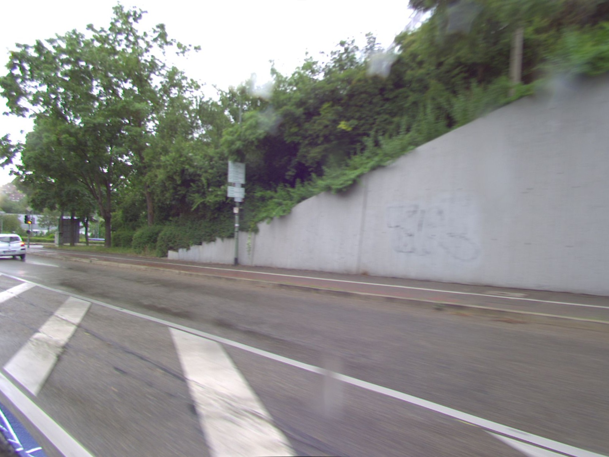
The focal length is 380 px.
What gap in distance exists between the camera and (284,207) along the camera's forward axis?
46.7 feet

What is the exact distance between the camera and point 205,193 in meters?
16.1

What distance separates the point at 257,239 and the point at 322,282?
16.6ft

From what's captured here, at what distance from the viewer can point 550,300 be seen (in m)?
7.48

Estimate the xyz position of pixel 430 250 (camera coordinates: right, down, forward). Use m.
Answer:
(3.30, 0.55, 9.94)

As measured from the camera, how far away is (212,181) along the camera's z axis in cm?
1605

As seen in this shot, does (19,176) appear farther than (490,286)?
Yes

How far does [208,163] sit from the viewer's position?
16257 mm

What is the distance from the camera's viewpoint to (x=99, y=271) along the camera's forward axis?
1602 centimetres

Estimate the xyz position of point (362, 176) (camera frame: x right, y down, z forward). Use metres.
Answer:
(1.74, -1.54, 11.47)

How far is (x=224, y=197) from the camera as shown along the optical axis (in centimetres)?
1555

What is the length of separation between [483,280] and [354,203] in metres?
4.36

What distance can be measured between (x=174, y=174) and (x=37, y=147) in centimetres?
1387

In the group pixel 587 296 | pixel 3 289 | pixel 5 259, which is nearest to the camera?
pixel 587 296

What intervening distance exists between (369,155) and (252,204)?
498 centimetres

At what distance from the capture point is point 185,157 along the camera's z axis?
53.7 ft

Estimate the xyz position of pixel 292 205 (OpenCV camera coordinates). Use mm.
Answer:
(-419, -834, 13951)

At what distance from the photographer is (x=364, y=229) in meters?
11.4

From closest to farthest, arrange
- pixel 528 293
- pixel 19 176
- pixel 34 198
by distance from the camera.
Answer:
pixel 528 293, pixel 19 176, pixel 34 198

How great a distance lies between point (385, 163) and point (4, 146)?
25.2m

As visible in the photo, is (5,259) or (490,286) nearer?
(490,286)

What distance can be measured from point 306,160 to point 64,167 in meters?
21.0

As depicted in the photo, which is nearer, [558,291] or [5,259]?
[558,291]
